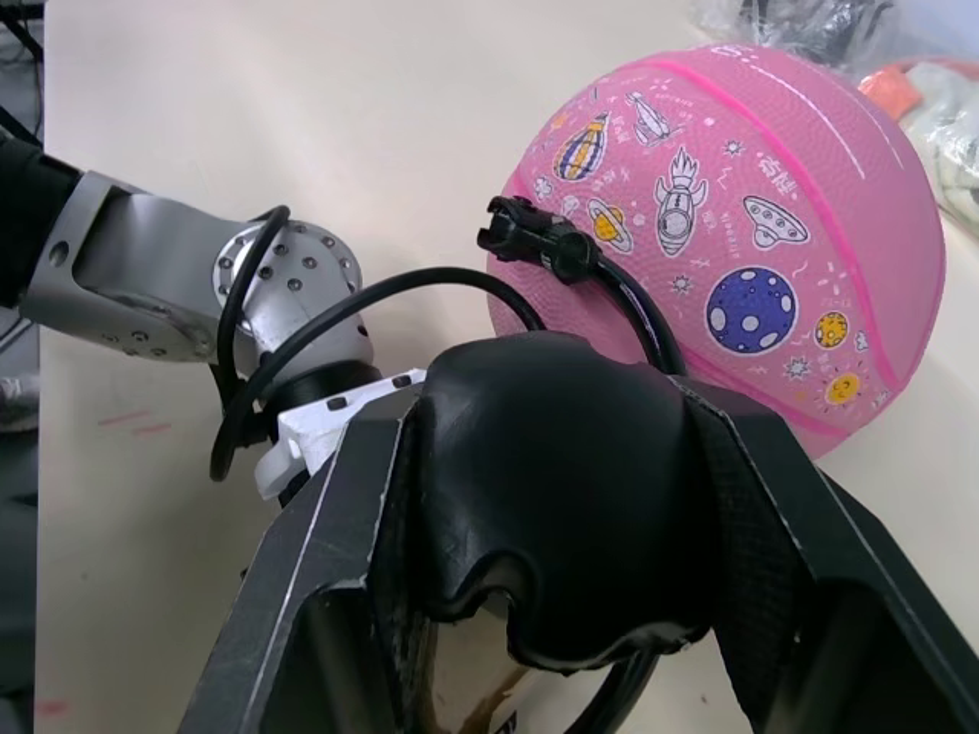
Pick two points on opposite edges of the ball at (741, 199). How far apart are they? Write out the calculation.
Physical size ≈ 15.9 cm
Endpoints: (610, 74), (916, 365)
Size in pixels = √((916 − 610)² + (365 − 74)²) = 422 px
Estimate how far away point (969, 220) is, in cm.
45.5
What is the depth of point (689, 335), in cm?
19.4
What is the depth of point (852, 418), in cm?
21.9
